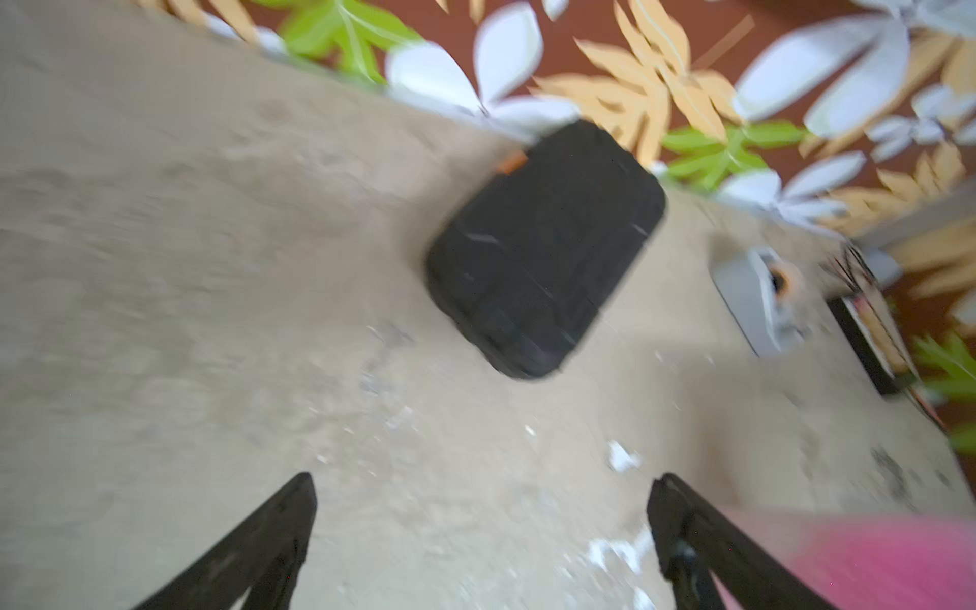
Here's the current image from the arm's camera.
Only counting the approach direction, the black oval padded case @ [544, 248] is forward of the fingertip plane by 19.7 cm.
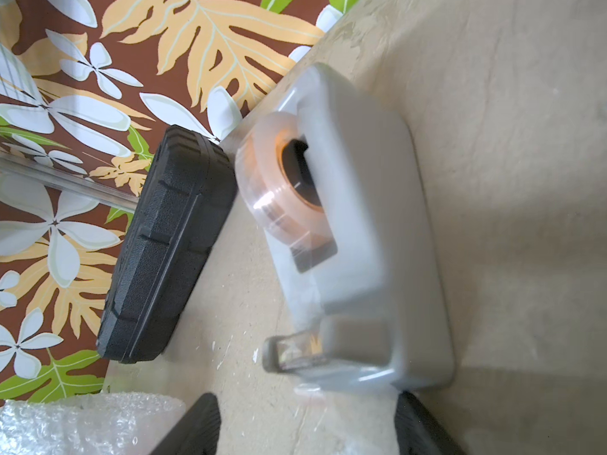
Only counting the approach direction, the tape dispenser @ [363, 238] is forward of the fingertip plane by 1.8 cm.
